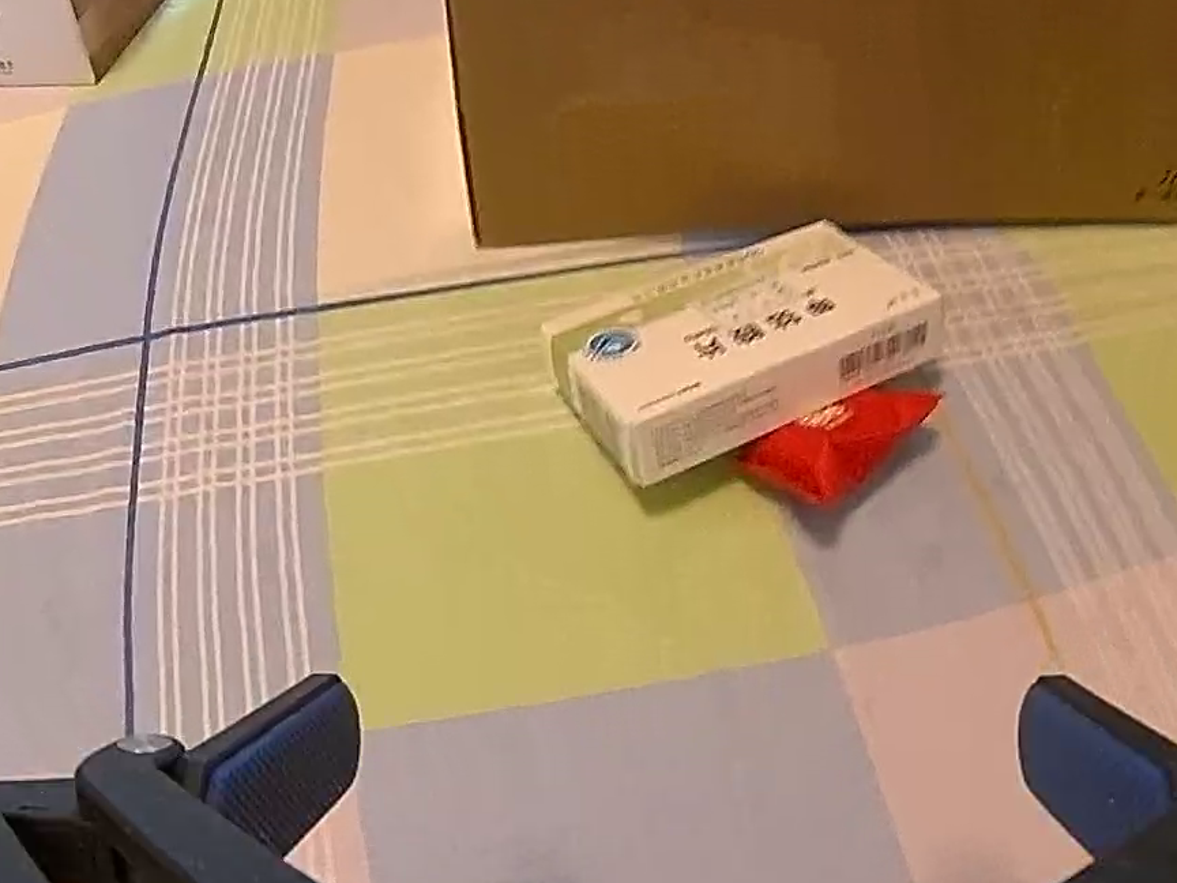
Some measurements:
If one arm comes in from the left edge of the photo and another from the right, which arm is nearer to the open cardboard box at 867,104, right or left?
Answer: Right
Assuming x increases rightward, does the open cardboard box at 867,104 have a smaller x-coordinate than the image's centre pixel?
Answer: No
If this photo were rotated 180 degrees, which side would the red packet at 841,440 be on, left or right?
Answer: Left
